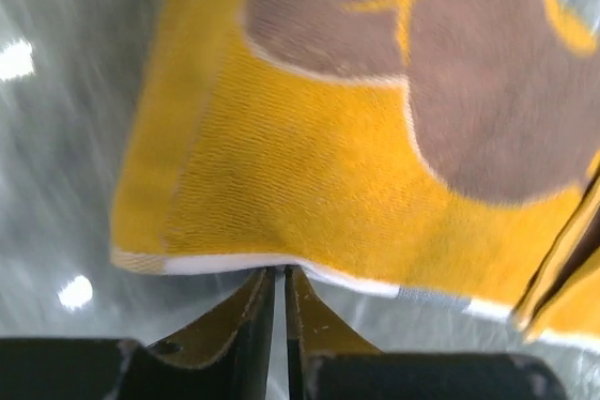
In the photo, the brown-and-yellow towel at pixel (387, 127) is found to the right of the gripper.
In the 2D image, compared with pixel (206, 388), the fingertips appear higher.
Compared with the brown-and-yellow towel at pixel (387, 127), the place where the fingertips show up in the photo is lower.
